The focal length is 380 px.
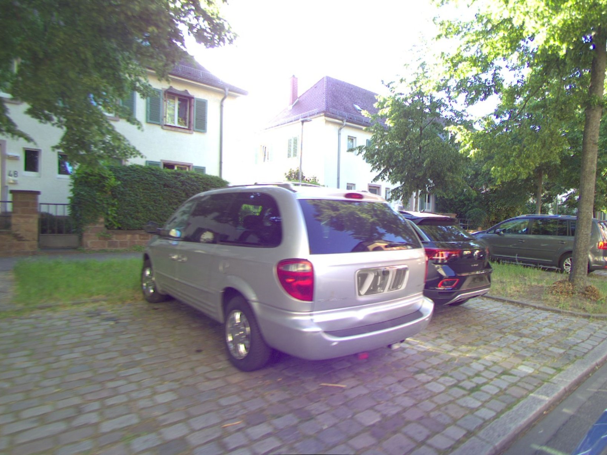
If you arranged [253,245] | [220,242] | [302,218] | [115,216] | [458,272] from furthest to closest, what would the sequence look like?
[115,216], [458,272], [220,242], [253,245], [302,218]

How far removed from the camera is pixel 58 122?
258 inches

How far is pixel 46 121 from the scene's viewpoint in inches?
258

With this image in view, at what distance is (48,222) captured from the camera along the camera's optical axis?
1159 centimetres

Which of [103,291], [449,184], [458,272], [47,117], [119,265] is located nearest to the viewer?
[458,272]

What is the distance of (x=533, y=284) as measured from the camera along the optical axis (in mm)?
7688

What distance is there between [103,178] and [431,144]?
9.53 metres

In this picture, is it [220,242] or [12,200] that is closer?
[220,242]

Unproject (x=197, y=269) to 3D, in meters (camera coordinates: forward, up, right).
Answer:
(4.29, -0.46, -1.20)

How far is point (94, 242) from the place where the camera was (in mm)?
10370

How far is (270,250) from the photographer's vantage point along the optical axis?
320 cm

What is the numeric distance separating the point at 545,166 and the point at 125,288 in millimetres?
21976

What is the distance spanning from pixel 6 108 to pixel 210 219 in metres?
4.47

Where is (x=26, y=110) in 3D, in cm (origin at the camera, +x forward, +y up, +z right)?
(628, 184, -452)

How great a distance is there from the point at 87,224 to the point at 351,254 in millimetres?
9483

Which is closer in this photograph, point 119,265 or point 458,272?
point 458,272

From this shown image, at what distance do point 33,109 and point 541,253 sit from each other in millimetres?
12516

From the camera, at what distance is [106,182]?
10.5 m

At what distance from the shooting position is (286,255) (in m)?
3.02

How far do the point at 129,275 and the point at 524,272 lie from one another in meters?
9.16

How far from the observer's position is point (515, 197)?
894 inches

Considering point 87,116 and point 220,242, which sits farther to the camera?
point 87,116

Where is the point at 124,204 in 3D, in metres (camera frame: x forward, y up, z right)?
(10.72, 0.62, -5.02)
